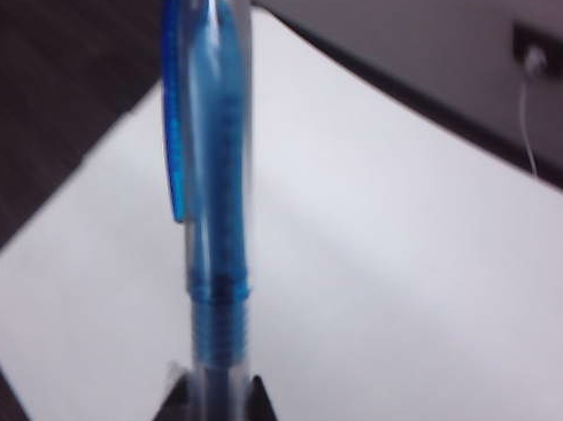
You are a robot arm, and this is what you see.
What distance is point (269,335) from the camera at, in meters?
about 0.447 meters
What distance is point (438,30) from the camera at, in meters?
about 0.972 meters
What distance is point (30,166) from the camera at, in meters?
about 1.509 meters
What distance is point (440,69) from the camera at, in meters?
about 1.066 meters
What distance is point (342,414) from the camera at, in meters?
about 0.403 meters
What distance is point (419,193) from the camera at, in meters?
about 0.459 meters
